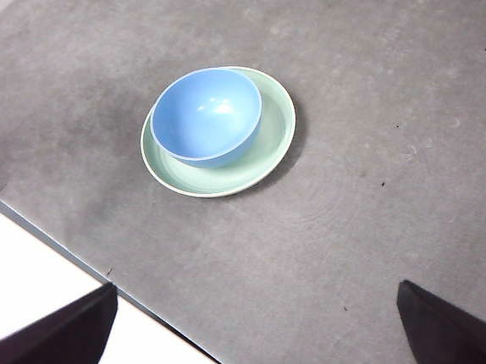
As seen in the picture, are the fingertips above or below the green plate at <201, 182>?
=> below
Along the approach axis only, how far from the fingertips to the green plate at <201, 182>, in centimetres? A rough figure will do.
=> 34
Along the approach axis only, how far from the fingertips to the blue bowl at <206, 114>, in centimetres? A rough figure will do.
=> 40
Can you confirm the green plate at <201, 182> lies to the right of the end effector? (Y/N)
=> N
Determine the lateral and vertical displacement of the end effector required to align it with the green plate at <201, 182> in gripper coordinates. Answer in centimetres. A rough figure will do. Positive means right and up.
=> [-7, -7]
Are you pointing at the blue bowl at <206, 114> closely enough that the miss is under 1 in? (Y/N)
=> N
